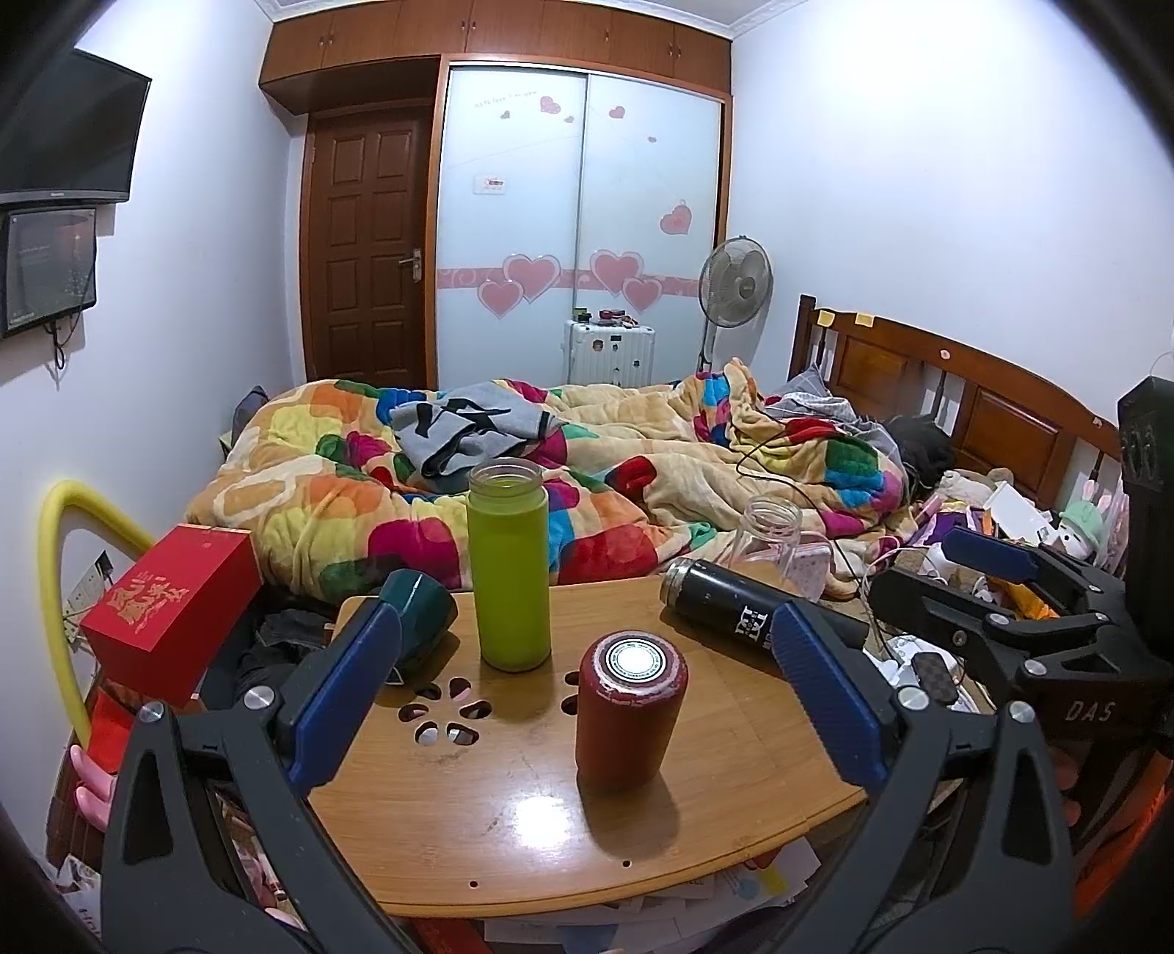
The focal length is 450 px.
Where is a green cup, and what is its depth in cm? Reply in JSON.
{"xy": [508, 563], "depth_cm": 32.9}
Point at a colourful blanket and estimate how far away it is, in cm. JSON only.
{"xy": [588, 477], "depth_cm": 80.9}
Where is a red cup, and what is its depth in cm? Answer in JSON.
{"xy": [629, 710], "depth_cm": 21.1}
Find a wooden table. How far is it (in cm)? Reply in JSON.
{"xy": [507, 823], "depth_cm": 23.9}
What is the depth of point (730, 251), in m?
1.751
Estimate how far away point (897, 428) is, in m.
1.011
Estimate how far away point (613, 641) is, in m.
0.246
